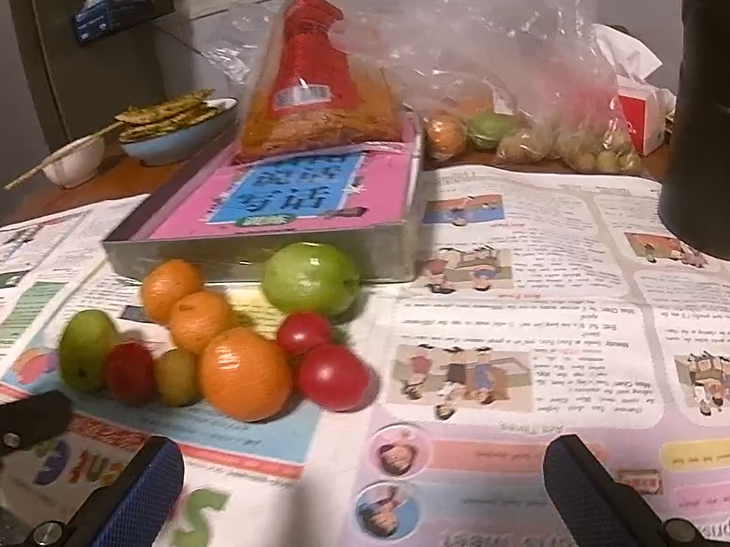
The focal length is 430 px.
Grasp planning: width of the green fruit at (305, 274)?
about 4 centimeters
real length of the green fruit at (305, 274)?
about 5 centimeters
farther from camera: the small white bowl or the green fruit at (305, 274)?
the small white bowl
